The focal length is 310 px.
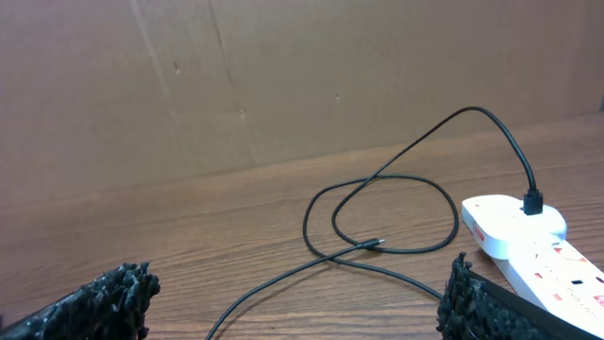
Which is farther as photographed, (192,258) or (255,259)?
(192,258)

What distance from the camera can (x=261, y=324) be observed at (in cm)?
30.1

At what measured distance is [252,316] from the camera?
1.022 ft

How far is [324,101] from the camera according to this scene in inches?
23.35

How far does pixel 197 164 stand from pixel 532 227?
0.593 m

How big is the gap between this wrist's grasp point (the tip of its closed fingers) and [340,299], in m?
0.237

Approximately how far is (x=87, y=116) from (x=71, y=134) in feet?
0.211

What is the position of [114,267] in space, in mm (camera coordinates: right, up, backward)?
(-264, -142, -435)

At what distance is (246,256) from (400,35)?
1.462ft

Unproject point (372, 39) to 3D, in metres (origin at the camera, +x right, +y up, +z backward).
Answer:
(0.130, 0.229, -0.539)

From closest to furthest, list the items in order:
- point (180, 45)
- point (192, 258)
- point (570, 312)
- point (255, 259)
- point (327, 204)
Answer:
point (570, 312)
point (255, 259)
point (192, 258)
point (327, 204)
point (180, 45)

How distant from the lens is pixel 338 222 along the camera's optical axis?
1.393 ft

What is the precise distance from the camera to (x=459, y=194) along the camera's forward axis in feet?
1.394

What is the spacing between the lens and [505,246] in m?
0.273

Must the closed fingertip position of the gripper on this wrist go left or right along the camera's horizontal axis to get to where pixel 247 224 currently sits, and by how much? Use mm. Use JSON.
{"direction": "left", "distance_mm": 78}

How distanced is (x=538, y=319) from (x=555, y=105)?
678mm

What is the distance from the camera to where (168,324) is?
12.76 inches

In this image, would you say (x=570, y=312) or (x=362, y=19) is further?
(x=362, y=19)

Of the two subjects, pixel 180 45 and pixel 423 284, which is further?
pixel 180 45

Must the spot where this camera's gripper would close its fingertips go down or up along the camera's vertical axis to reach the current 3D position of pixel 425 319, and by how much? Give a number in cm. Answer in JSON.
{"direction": "down", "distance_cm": 9.9}

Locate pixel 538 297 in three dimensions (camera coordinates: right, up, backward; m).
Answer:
(0.191, -0.102, -0.242)

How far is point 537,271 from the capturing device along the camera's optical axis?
0.260 metres

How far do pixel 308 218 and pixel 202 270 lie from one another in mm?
159

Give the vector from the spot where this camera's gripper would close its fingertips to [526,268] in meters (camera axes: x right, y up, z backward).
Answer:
(0.199, -0.053, -0.170)

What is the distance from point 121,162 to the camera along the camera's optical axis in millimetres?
685

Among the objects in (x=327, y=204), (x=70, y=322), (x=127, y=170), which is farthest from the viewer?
(x=127, y=170)

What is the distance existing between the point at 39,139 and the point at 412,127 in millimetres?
806
